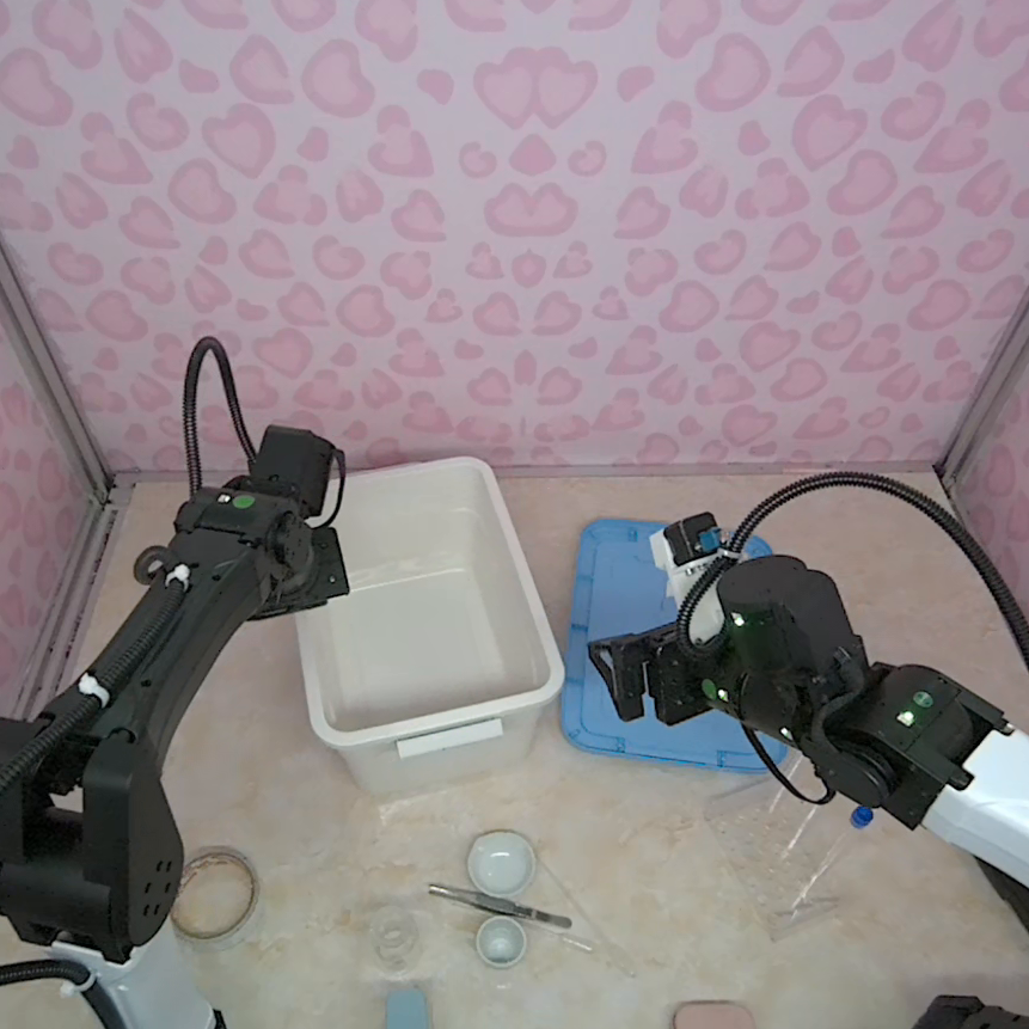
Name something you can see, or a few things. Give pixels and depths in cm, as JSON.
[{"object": "small white ceramic dish", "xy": [501, 941], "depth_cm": 83.2}, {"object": "glass stirring rod", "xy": [558, 880], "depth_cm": 88.0}]
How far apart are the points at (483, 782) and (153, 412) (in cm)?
65.9
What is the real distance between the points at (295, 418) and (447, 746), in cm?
58.0
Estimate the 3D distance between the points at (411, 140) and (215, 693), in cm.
64.1
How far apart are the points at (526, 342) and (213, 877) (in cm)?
70.1
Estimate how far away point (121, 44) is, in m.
0.851
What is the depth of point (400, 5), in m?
0.834
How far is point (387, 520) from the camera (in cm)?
102.9
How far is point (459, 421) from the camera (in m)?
1.205
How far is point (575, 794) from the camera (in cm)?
93.8
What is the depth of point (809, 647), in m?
0.528
